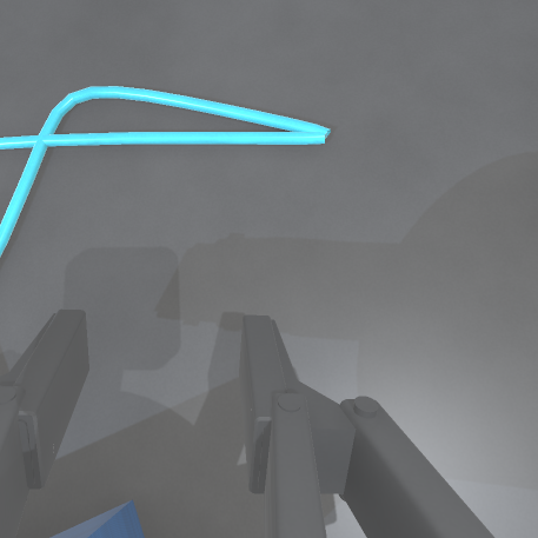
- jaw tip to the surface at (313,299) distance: 0.05 meters
